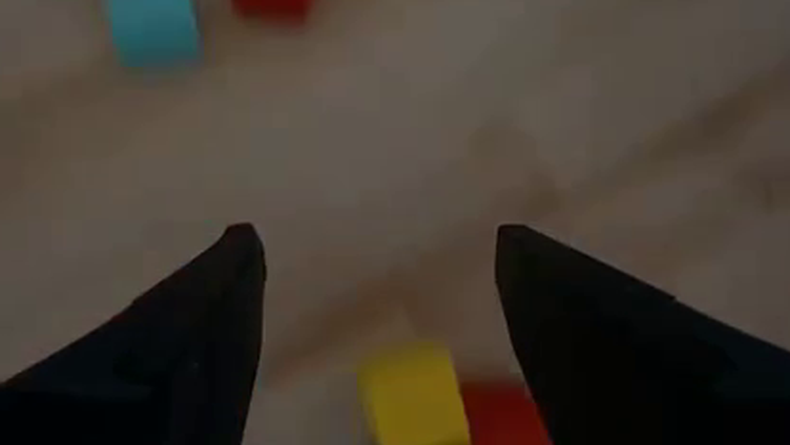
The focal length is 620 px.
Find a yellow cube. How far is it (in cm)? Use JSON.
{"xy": [409, 381], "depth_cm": 20.6}
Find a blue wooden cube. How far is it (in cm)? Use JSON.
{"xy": [149, 4], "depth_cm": 22.3}
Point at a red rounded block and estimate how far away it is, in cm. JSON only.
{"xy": [510, 444], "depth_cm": 21.8}
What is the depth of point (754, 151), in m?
0.266
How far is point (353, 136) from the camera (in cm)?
24.5
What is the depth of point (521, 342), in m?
0.094
